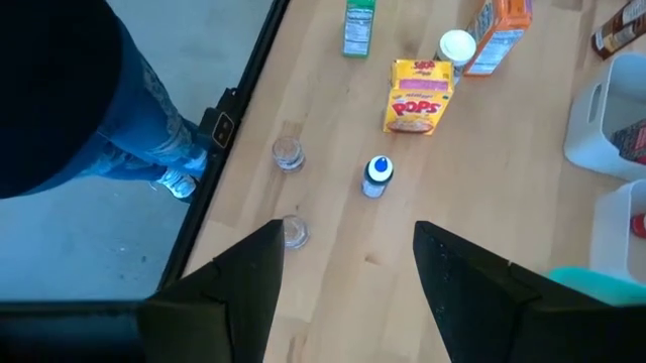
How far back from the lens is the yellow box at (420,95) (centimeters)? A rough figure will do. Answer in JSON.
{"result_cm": 39}
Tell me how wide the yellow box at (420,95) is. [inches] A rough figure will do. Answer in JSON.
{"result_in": 3}
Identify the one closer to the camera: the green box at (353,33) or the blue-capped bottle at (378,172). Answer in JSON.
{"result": "blue-capped bottle"}
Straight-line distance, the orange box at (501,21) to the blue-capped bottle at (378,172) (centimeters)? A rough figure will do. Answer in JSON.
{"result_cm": 24}
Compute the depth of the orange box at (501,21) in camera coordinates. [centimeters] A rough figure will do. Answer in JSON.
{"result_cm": 40}
